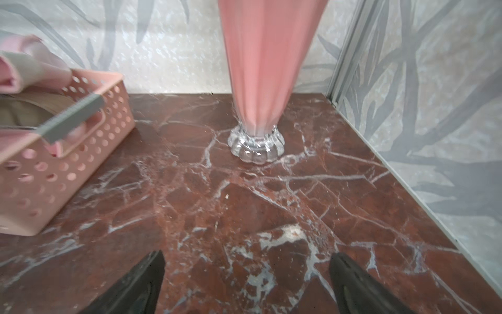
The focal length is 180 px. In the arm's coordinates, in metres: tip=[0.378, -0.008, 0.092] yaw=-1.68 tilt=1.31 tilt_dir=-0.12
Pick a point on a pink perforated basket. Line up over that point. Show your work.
Pink perforated basket: pixel (42, 177)
Spot straight below the gripper: (243, 301)
Gap right in the image ≈ -0.199 m
Gap up in the image ≈ 0.079 m
Image right, in the arm's axes = (cos(yaw), sin(yaw)) = (cos(-1.68), sin(-1.68)) = (-0.109, -0.994)
Image up, in the arm's axes = (-sin(yaw), cos(yaw)) = (0.994, -0.109)
Move = gap right × image right + gap up × image up = -0.199 × (-0.109, -0.994) + 0.079 × (0.994, -0.109) = (0.100, 0.189) m
Goal = tip + move = (0.378, -0.008) + (0.100, 0.189) = (0.478, 0.181) m
Length of the move = √(0.100² + 0.189²) = 0.214 m
Lined up already (within 0.02 m)? 0.214 ≥ 0.02, so no
